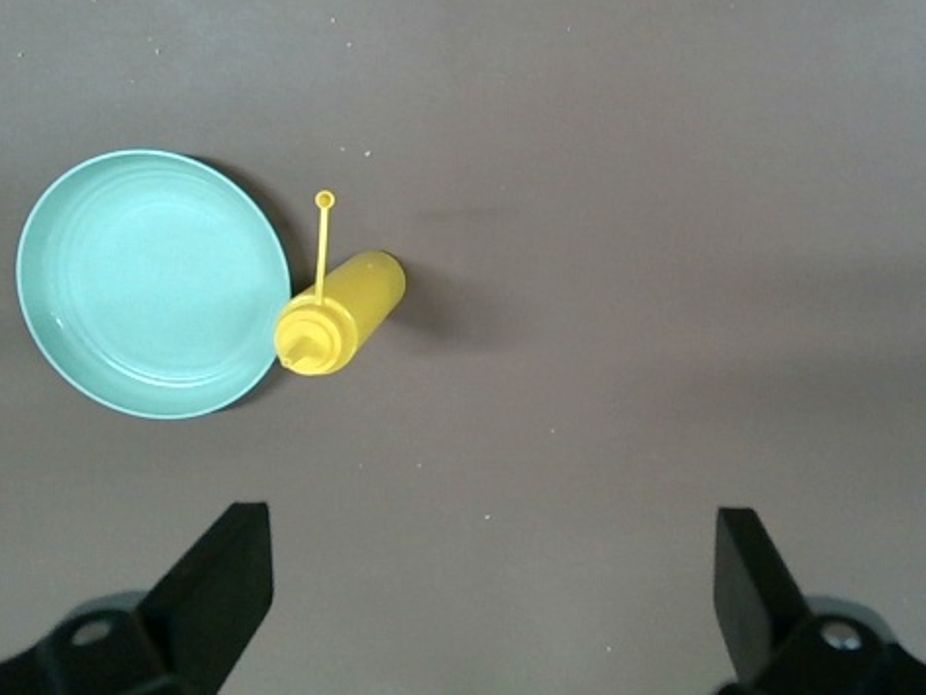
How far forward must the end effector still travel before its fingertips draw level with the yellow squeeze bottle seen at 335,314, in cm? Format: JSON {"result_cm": 25.4}
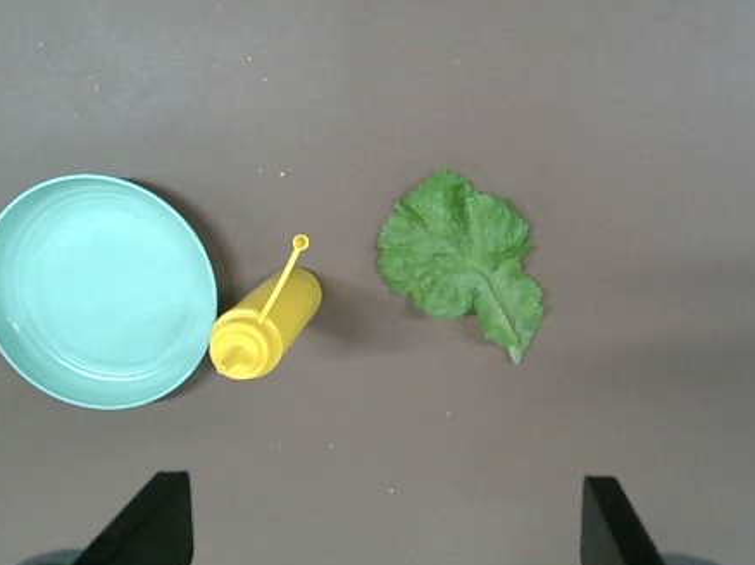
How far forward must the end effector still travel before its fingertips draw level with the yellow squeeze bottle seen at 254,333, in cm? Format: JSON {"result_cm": 24.9}
